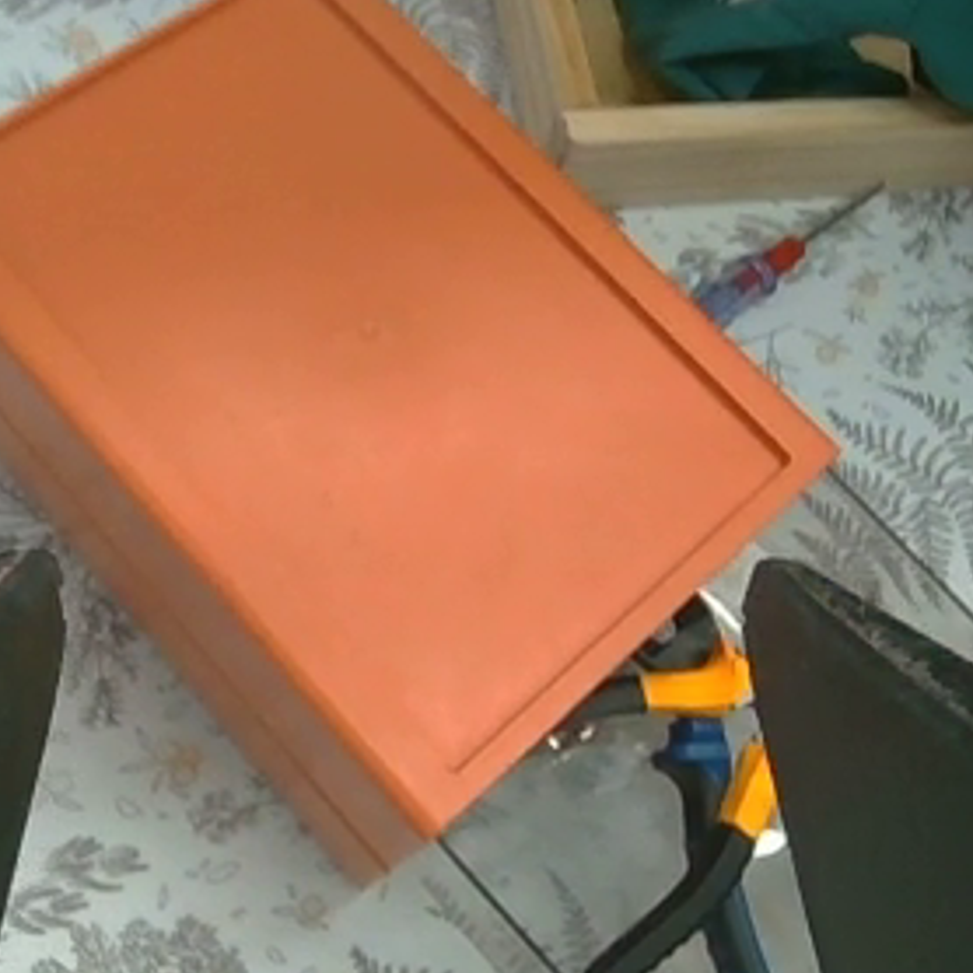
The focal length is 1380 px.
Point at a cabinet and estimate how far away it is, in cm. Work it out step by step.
Position in the image: (334, 358)
Endpoints: (66, 86), (605, 674)
Span in pixels = √((605 - 66)² + (674 - 86)²) = 798 px
Physical span ≈ 22.8 cm
Depth = focal length · physical span / span in pixels = 1380 · 22.8 / 798 = 39.4 cm
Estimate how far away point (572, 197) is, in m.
0.412
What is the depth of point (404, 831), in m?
0.344
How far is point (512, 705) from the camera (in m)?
0.348
